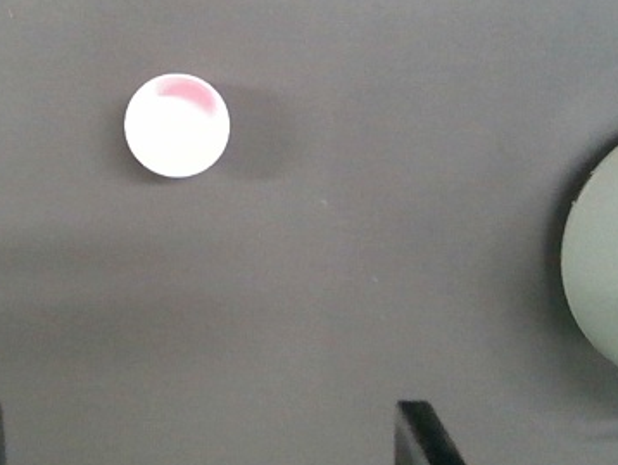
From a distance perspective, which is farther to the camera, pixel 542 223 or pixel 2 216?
pixel 542 223

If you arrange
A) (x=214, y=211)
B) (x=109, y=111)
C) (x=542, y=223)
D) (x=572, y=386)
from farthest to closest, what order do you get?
(x=572, y=386), (x=542, y=223), (x=214, y=211), (x=109, y=111)

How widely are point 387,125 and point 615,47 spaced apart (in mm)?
203

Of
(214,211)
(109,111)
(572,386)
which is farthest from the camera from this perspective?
(572,386)

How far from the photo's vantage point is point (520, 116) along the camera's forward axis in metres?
0.59

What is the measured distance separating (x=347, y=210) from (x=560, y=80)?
21.1cm

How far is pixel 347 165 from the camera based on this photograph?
0.59 m

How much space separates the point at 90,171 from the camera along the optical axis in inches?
22.02

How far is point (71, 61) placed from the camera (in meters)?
0.53

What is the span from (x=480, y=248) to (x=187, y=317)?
0.893 feet

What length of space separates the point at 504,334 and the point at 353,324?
14.3cm

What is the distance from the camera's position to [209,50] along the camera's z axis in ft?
1.79

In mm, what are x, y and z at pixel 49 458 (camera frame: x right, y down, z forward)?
(-250, 218, 631)

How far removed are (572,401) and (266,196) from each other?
0.36 meters

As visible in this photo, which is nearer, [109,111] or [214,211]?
[109,111]

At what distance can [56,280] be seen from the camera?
1.909ft

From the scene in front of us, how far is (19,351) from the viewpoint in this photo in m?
0.60

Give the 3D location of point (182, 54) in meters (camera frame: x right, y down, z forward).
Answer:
(-0.106, -0.148, 0.542)

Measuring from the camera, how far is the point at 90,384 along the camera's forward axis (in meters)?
0.61

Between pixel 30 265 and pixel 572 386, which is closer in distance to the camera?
pixel 30 265

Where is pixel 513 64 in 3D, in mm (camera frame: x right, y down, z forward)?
(172, -143, 581)

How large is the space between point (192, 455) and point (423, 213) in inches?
12.49

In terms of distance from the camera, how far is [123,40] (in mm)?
532
